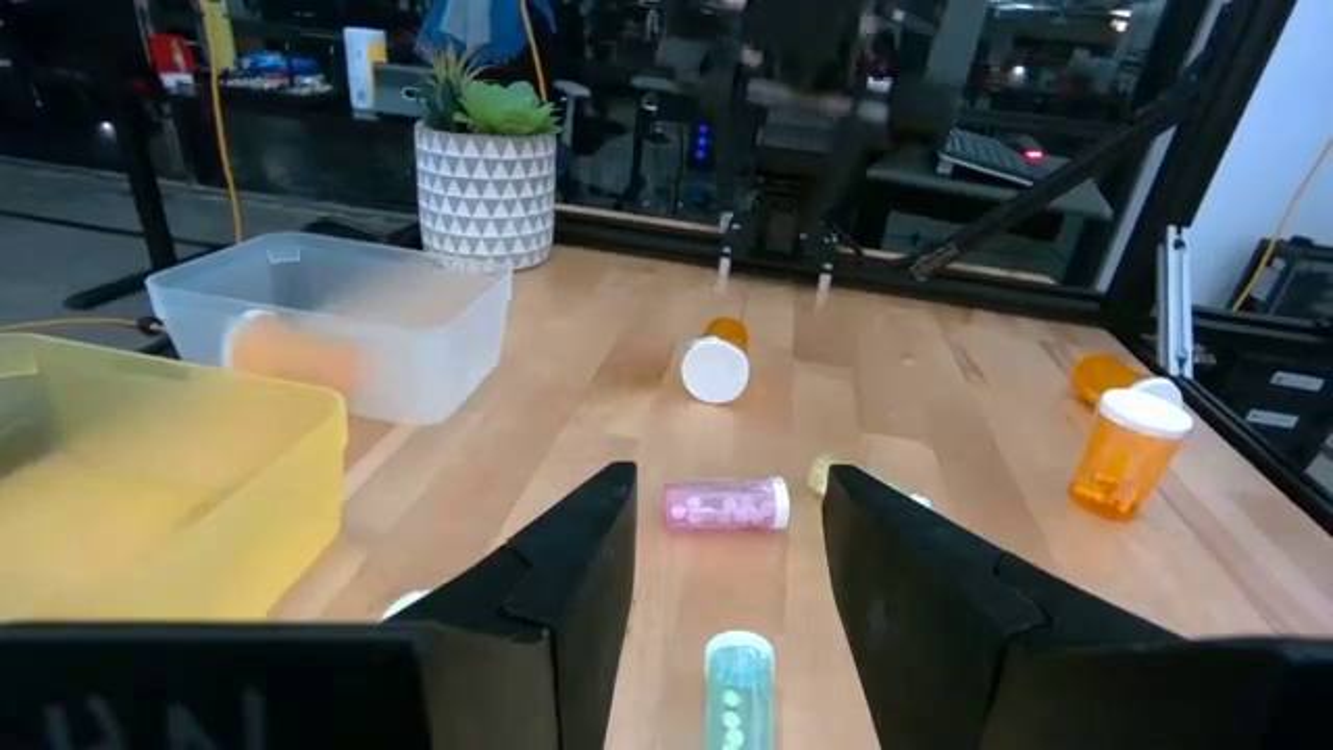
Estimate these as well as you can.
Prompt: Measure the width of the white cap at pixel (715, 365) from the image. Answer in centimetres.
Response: 4

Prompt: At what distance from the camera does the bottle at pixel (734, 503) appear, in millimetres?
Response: 342

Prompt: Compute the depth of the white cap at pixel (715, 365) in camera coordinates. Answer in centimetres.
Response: 45

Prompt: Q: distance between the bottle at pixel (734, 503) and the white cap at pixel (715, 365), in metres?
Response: 0.13

